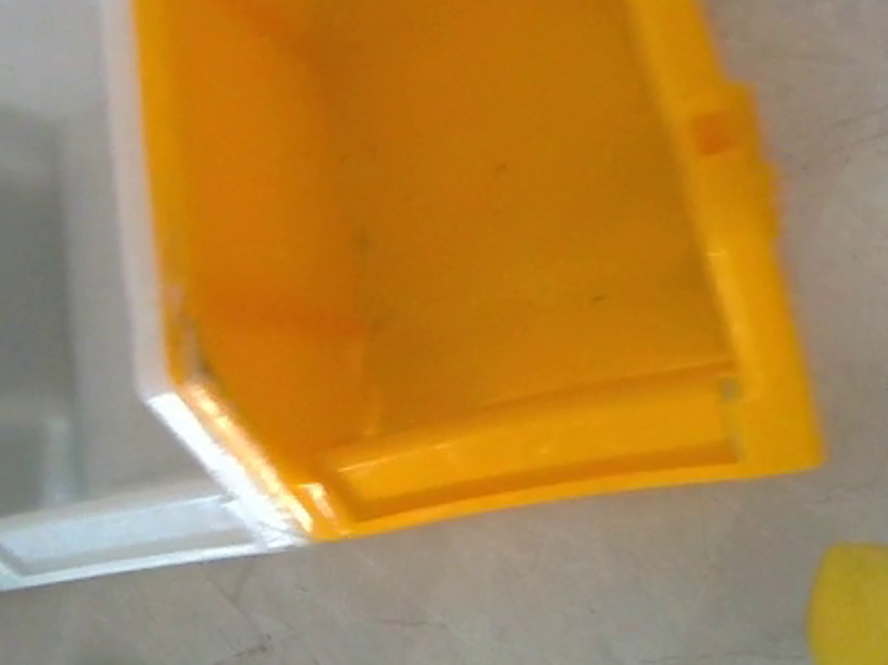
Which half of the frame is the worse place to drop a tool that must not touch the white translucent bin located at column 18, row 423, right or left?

left

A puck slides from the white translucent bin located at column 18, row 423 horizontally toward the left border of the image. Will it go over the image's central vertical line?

no

